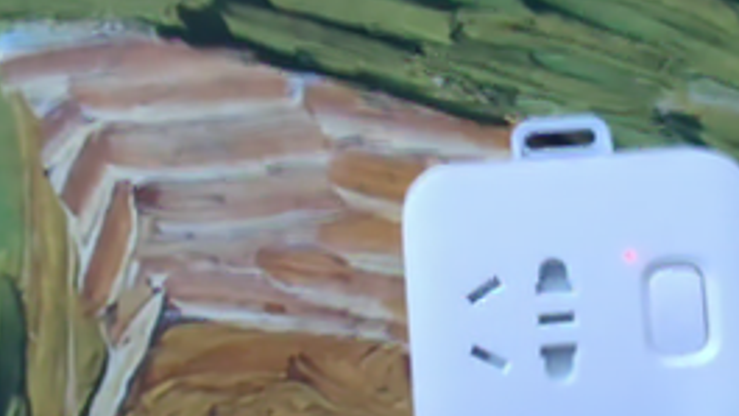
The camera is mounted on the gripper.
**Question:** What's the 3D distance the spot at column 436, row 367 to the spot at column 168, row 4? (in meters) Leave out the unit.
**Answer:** 0.100

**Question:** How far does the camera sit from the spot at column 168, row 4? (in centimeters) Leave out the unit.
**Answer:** 28.3

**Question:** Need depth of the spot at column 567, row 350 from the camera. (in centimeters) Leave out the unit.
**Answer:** 25.4

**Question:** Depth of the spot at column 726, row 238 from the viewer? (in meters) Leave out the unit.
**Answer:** 0.251

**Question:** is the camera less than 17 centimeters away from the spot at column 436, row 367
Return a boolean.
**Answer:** false

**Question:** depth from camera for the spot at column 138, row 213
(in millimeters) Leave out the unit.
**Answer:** 285

